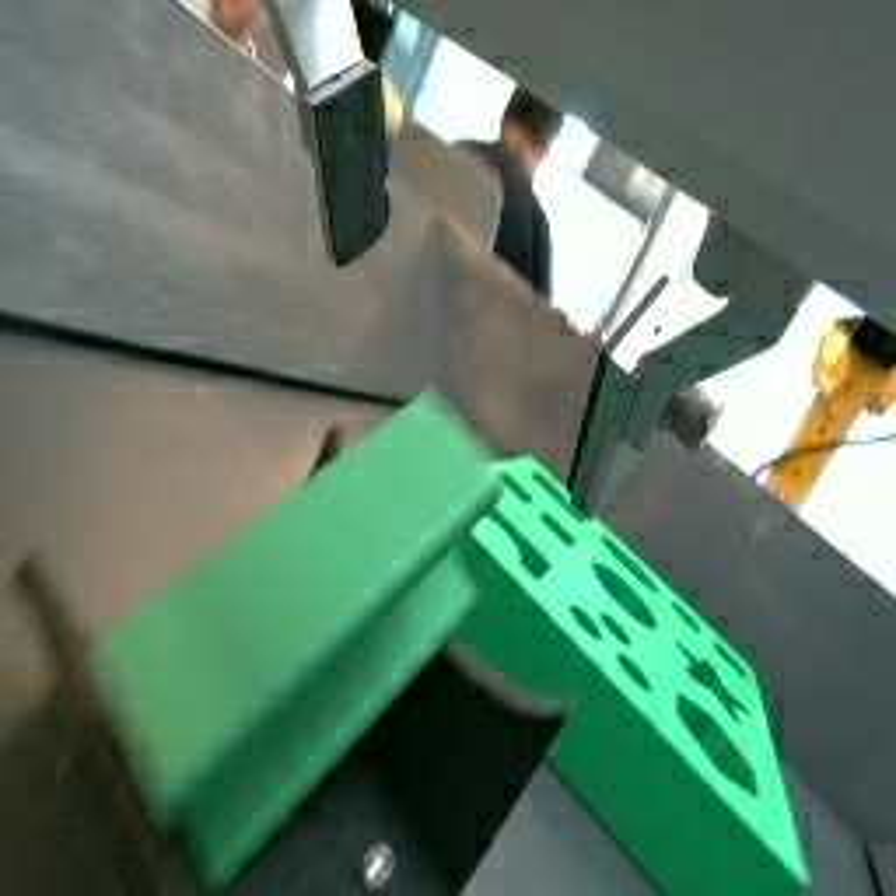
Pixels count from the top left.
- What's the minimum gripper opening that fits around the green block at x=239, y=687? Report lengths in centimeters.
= 7
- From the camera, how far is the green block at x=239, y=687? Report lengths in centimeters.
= 11
